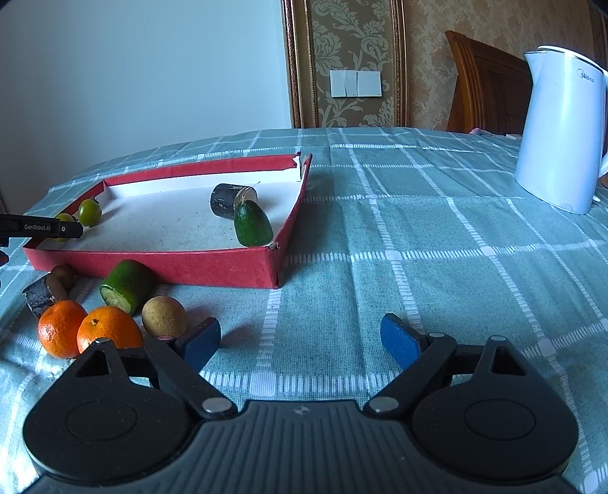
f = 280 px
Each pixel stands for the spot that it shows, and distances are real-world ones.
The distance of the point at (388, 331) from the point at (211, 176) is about 29.2 cm.
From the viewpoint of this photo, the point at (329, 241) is 23.3 cm away.
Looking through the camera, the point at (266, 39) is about 68.8 cm away.
